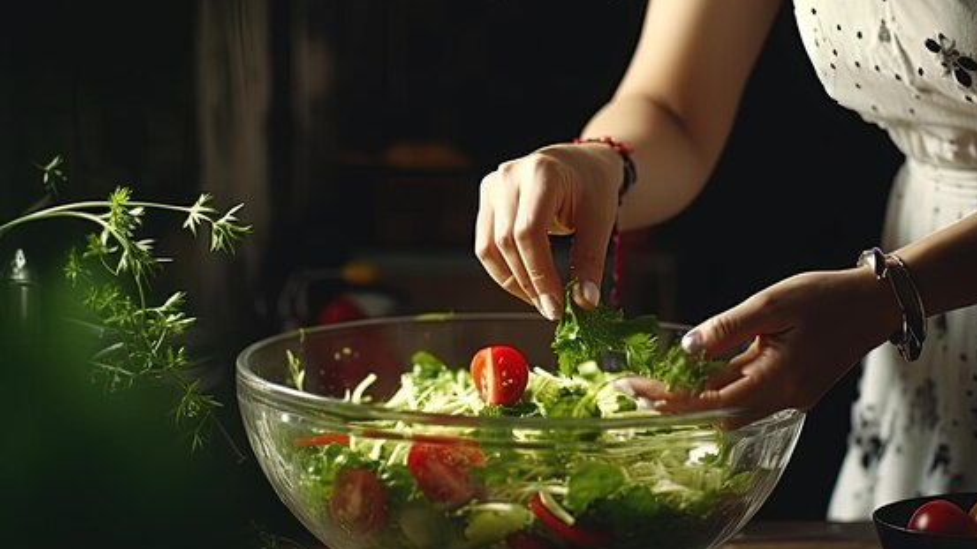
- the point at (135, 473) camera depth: 1.22 m.
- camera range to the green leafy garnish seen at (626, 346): 1.32 m.
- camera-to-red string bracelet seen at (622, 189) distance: 1.54 m.
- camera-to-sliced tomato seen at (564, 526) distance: 1.20 m.
